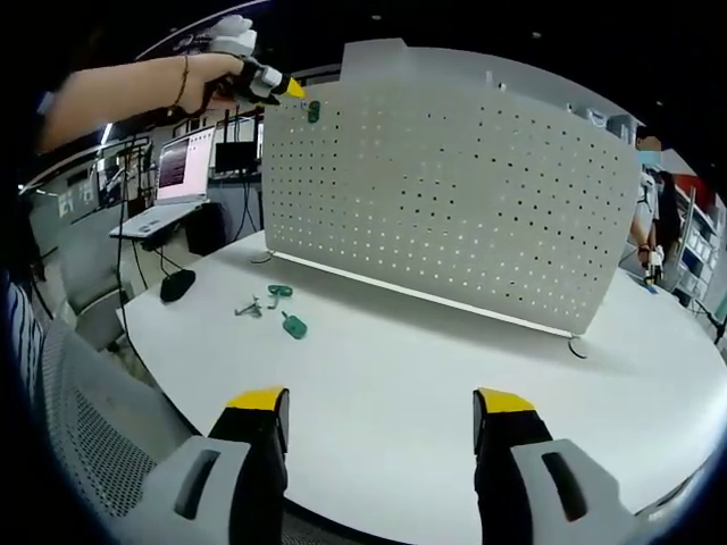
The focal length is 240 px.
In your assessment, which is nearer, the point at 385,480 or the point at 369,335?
the point at 385,480

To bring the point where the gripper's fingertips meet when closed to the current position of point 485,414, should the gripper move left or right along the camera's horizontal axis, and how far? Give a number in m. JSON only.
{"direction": "right", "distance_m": 0.031}

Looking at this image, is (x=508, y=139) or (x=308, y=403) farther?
(x=508, y=139)

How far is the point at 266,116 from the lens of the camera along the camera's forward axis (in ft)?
1.251

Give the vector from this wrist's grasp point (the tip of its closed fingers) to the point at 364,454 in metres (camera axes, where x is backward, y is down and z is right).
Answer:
(-0.055, 0.111, -0.025)

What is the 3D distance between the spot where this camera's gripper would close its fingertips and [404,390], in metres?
0.149

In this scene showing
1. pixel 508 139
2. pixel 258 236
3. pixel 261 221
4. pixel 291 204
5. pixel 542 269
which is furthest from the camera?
pixel 261 221

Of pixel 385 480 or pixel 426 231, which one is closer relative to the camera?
pixel 385 480

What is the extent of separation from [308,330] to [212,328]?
0.510 ft

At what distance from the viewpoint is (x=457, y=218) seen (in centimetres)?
34.8

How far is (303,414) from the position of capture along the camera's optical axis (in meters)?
0.214

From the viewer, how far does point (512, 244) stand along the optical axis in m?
0.329

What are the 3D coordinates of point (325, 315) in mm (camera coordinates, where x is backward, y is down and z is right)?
(-364, 56, -82)

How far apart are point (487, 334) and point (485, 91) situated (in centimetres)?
37.8

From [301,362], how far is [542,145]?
0.446 m

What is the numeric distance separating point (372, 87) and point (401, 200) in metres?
0.201

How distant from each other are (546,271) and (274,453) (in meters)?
0.412

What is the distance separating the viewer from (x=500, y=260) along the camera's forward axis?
0.348 meters

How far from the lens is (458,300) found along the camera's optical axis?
0.406 meters

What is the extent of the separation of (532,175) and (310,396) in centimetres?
41.1

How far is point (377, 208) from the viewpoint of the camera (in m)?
0.390

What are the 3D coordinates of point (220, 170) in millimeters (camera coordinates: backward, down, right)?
(-2150, -1259, -1831)

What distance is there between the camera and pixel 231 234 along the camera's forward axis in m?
2.185

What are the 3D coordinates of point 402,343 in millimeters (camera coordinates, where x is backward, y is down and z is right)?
(-324, 90, 34)

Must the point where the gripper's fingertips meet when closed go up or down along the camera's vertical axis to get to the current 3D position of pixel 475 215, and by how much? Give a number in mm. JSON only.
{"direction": "up", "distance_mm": 152}

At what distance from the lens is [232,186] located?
198.7 cm

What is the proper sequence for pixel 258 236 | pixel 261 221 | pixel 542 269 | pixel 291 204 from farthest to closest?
1. pixel 261 221
2. pixel 258 236
3. pixel 291 204
4. pixel 542 269
